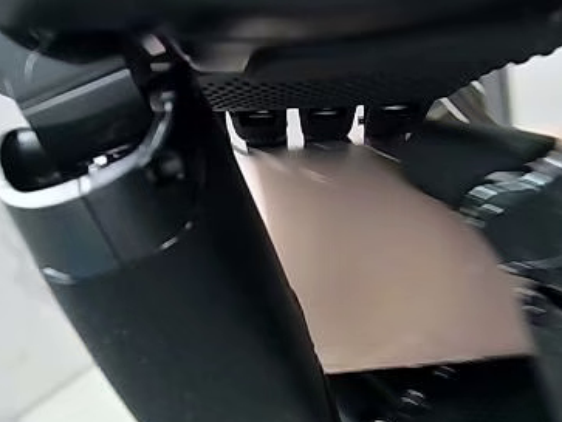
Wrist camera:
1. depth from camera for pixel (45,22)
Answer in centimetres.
Roughly 5.1 cm from the viewpoint.
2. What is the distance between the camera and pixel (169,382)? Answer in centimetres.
Somewhere near 7.1 cm.
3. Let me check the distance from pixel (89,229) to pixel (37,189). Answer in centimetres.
Around 1.0 cm, point to point.
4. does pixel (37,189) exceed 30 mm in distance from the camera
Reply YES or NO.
YES
